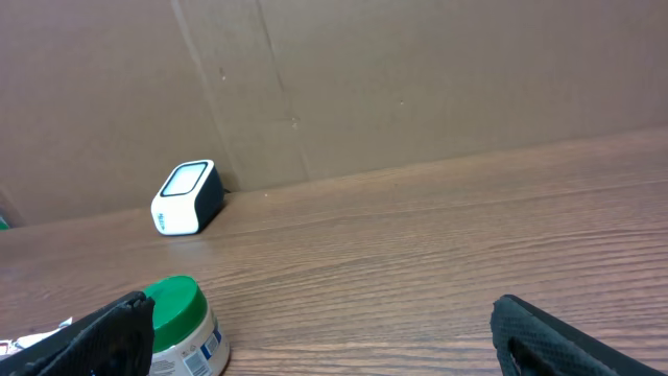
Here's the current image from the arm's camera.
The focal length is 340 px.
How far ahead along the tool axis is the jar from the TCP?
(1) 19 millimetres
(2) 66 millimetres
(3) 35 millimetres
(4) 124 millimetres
4
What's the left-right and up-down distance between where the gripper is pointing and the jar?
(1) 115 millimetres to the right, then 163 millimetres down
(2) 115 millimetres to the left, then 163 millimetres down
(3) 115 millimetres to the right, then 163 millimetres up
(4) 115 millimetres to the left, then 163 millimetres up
2
